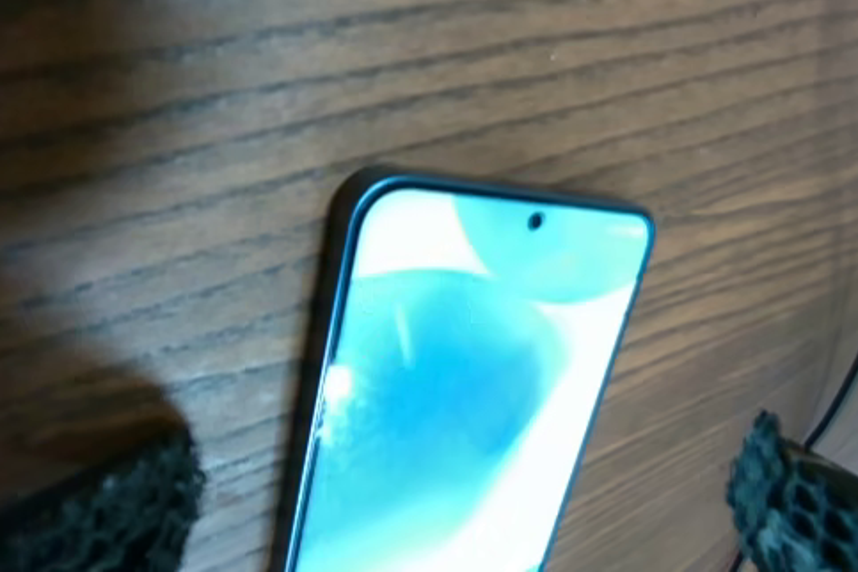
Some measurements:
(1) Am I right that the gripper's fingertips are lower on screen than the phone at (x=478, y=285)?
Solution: Yes.
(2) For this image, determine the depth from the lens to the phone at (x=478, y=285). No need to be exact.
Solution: It's 11 cm away.
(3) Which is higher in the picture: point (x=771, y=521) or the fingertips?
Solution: The fingertips are higher in the picture.
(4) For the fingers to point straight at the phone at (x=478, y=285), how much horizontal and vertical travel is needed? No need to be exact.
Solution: Move 0 cm to the right and 2 cm up to align with the phone at (x=478, y=285).
